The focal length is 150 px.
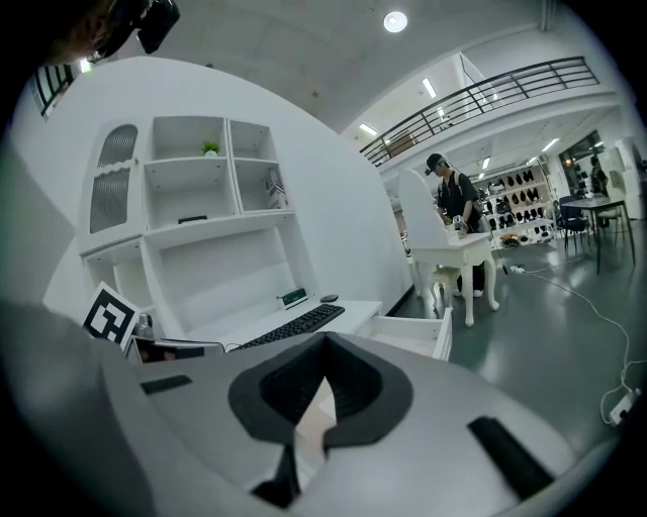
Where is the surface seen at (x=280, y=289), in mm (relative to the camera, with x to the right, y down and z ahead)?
(-309, 197, 953)

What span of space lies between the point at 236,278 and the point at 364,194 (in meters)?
1.613

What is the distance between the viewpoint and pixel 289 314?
0.740 meters

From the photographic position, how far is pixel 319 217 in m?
1.171

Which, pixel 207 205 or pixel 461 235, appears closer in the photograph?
pixel 207 205

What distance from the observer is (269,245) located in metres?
0.955

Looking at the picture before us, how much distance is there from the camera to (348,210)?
1.433 meters

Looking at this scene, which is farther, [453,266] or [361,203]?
[361,203]

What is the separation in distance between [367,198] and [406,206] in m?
0.476

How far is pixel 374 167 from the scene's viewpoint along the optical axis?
87.74 inches

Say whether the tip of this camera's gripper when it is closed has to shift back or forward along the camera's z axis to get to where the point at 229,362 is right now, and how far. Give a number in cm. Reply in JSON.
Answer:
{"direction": "back", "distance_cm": 4.7}

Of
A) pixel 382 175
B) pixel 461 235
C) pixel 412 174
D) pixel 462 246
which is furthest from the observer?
pixel 382 175

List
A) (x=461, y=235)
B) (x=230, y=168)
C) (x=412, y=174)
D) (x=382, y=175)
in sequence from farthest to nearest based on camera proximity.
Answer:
(x=382, y=175), (x=412, y=174), (x=461, y=235), (x=230, y=168)

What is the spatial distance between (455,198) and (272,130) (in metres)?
1.795

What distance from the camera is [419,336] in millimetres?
447

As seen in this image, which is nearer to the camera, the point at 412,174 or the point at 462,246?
the point at 462,246

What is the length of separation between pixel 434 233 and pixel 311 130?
160.1 cm

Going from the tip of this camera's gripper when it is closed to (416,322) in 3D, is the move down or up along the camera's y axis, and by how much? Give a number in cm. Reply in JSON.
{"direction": "down", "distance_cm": 16.4}

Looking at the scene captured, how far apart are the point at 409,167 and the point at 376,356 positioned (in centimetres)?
451.3

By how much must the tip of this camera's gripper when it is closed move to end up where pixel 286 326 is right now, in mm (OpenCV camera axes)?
(-149, 200, 426)

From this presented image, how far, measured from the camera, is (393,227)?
2.132 meters

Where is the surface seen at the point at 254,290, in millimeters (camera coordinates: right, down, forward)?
(-441, 187, 847)

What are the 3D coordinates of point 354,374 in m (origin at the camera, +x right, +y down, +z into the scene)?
(0.014, 0.064, 0.072)

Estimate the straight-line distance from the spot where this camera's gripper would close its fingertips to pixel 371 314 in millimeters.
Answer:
465

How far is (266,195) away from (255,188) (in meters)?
0.104

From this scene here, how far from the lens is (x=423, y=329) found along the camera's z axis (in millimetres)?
437

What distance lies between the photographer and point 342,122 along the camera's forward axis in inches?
137.74
